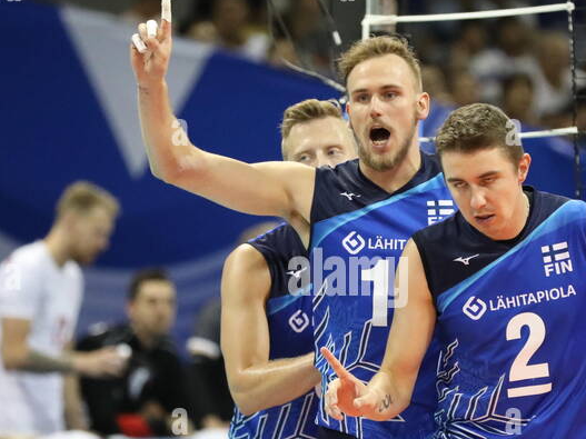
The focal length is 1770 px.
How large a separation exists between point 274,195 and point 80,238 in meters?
4.01

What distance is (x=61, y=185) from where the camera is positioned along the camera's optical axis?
11.4 m

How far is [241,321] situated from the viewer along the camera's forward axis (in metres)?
6.27

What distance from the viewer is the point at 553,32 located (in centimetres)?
1544

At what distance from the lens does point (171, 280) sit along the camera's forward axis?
1161cm

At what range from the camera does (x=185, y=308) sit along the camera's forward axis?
11.7 metres

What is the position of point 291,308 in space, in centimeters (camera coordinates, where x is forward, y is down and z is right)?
(641, 32, 0)

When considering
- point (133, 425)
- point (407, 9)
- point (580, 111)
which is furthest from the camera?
point (580, 111)

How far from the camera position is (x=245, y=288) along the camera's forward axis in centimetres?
633

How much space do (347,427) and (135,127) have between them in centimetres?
573

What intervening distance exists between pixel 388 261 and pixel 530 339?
652 millimetres

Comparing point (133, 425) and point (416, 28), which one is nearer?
point (133, 425)

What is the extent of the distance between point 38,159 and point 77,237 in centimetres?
150

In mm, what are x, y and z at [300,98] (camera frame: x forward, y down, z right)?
(11332, -767, 51)

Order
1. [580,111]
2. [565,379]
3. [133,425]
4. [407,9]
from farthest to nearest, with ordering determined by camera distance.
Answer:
[580,111] → [133,425] → [407,9] → [565,379]

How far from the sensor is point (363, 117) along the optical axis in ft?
19.8

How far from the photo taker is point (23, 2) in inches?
449

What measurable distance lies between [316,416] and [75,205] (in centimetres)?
405

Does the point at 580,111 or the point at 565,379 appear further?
the point at 580,111

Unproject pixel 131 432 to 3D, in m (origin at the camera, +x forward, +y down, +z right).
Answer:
(9.98, 1.20, -0.91)

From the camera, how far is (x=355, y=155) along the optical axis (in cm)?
669

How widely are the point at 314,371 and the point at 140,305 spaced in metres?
4.00

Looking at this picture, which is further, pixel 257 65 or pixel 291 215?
pixel 257 65
